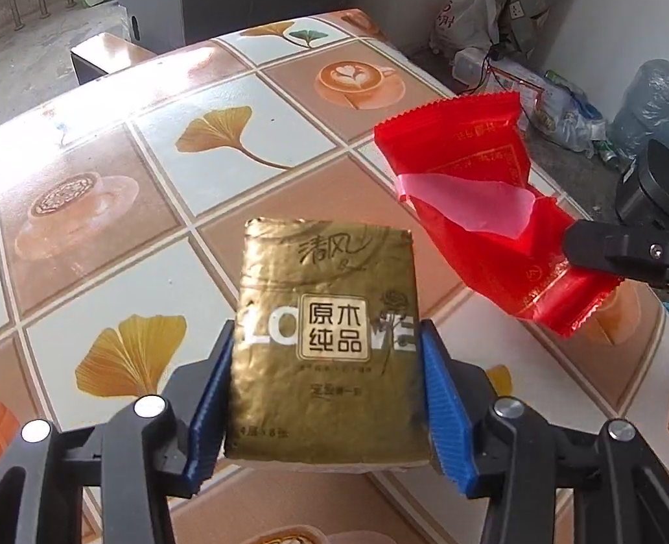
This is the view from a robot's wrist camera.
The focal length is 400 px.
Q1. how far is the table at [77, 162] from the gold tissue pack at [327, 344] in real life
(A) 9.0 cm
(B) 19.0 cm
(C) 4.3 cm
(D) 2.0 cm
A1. B

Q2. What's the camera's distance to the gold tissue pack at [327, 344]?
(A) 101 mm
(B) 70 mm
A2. A

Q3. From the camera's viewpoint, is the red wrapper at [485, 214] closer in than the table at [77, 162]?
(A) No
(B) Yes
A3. B

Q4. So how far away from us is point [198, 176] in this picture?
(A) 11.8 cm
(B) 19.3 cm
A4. B

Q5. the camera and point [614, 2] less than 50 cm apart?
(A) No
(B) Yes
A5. A

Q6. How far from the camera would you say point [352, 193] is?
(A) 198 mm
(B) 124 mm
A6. A

